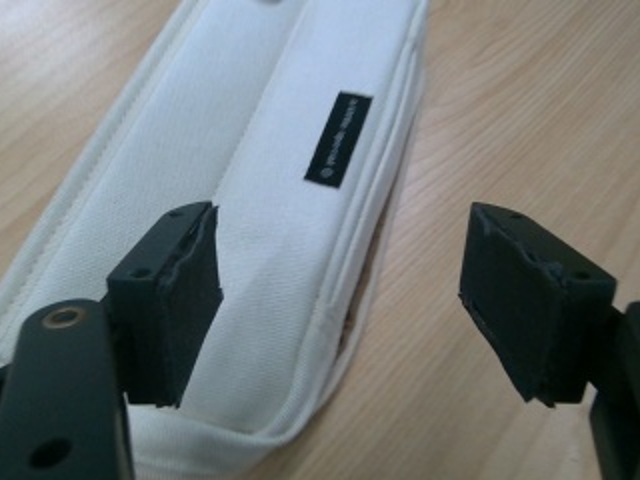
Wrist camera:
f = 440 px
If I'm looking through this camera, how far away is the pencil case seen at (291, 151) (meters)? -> 0.202 meters
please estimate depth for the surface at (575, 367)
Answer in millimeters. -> 78 millimeters
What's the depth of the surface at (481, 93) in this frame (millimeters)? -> 222 millimeters
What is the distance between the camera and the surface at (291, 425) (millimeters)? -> 157 millimeters
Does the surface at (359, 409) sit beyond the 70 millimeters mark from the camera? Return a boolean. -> true
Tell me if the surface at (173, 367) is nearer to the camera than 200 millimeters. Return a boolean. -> true
